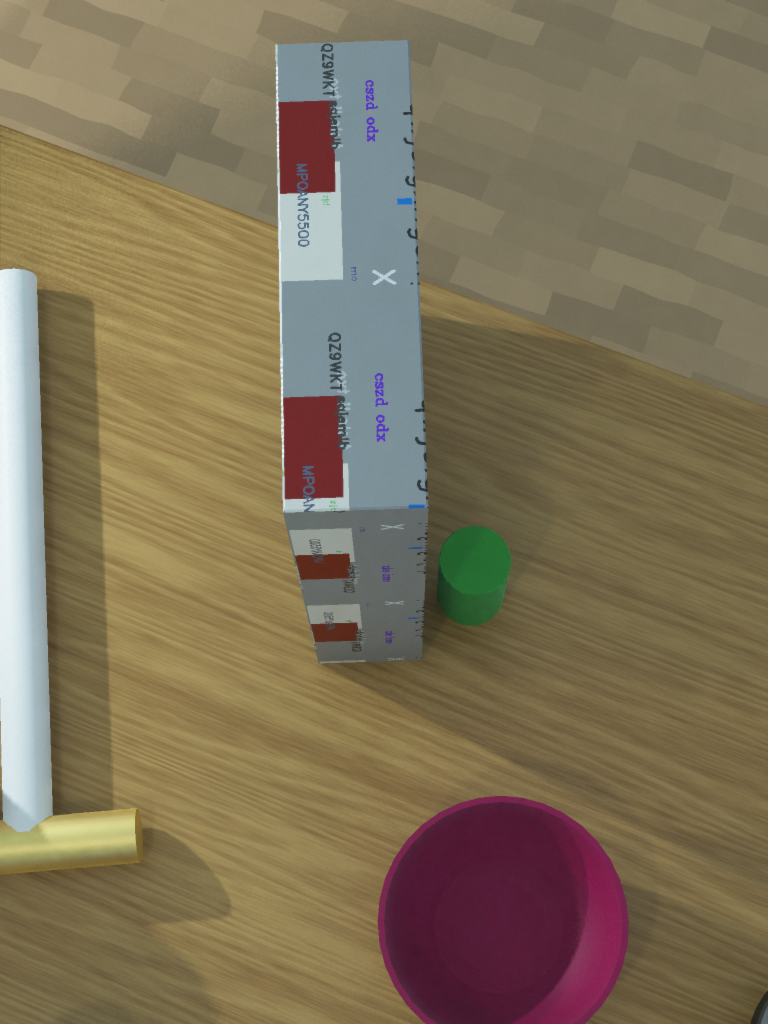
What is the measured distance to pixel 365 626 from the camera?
834 millimetres

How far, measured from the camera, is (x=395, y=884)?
84.7 centimetres

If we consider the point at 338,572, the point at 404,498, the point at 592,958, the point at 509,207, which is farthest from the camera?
the point at 509,207

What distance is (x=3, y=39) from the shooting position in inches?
69.51

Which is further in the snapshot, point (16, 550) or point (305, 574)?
point (16, 550)

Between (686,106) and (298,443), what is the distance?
1.190 metres

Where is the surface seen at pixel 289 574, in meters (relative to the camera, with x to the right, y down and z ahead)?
(-0.050, 0.033, 0.928)

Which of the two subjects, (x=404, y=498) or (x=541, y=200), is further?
(x=541, y=200)

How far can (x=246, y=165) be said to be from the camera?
5.652 ft

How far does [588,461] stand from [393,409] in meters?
0.304

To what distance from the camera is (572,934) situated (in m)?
0.865

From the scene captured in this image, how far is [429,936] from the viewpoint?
86.7cm

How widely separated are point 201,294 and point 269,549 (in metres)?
0.151

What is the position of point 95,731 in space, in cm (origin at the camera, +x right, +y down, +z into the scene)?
(-14.8, 11.3, 90.5)

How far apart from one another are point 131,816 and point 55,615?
0.120 meters

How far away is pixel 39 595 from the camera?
2.971ft

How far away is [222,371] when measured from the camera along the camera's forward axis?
96.0 centimetres

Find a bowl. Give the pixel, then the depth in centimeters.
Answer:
[503,917], 87.3 centimeters
